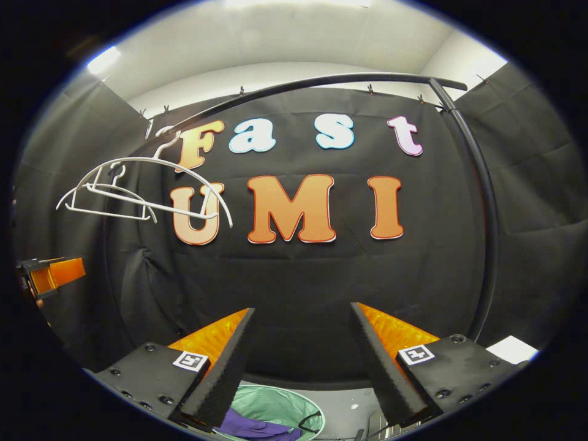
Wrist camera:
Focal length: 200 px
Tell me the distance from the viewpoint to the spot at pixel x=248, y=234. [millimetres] approx. 803 mm
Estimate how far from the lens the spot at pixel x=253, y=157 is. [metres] approx. 0.874 m
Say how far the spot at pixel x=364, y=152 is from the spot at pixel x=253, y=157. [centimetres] approx. 52.6 cm
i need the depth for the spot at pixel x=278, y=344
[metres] approx. 0.775 m
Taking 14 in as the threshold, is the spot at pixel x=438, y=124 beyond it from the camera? yep
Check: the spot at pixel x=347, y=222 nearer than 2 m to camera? yep
